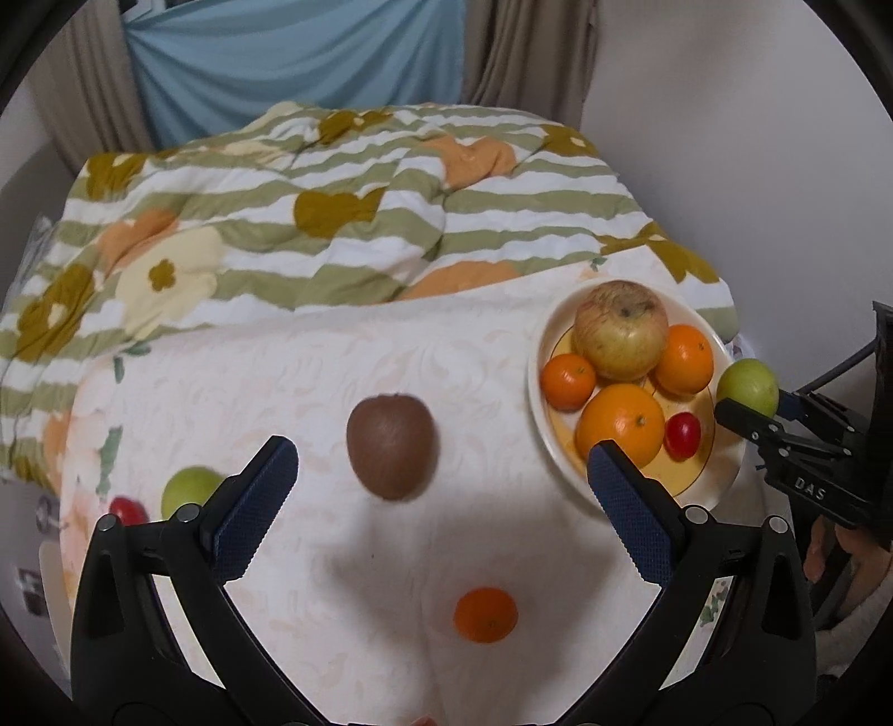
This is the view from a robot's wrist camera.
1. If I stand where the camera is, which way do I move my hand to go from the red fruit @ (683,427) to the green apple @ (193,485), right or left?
Left.
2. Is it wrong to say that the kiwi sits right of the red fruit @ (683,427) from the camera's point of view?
Yes.
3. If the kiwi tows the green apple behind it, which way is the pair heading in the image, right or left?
Right.
